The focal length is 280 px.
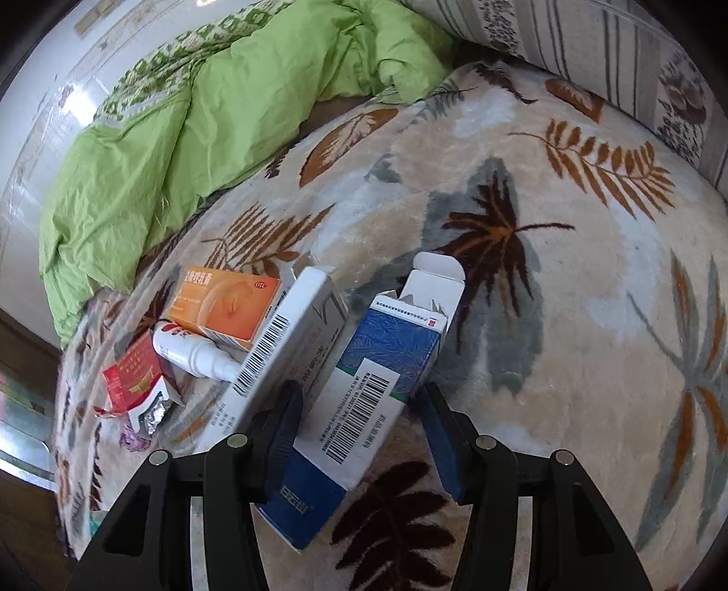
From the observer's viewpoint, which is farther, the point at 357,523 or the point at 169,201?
the point at 169,201

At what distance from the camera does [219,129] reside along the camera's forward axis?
31.6 cm

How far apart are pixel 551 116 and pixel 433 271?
0.255m

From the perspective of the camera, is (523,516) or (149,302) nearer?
(523,516)

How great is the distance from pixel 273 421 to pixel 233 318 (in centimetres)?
10.0

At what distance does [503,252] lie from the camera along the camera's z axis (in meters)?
0.141

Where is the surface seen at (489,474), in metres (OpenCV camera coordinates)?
(0.035, 0.043, 0.060)

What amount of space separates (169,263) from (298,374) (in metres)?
0.306

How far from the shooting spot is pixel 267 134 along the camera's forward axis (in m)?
0.325

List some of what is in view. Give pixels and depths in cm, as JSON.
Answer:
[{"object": "white box", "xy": [291, 337], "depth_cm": 10.9}, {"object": "blue-and-white carton", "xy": [364, 391], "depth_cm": 10.5}]

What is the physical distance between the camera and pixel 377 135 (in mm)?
259

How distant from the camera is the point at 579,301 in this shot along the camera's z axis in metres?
0.110

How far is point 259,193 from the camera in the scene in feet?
0.992

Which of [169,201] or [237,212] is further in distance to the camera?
[169,201]

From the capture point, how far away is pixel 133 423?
0.159 metres

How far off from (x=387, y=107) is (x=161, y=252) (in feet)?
1.309

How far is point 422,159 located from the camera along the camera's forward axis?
19.7 centimetres

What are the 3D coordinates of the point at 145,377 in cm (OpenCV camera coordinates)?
(-18.0, 5.3, 18.0)
